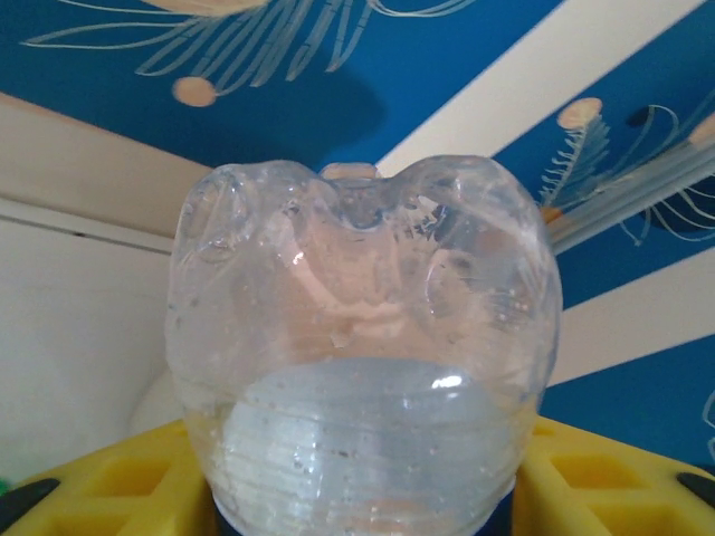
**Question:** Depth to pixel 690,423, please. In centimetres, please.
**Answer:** 59.9 centimetres

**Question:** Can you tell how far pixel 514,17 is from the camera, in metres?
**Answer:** 0.405 metres

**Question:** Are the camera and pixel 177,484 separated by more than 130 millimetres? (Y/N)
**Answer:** N

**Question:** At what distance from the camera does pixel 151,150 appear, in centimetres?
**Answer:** 45.9 centimetres

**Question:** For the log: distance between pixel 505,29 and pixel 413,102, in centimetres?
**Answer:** 11.0 centimetres

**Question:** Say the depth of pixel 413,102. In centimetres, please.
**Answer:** 47.1 centimetres

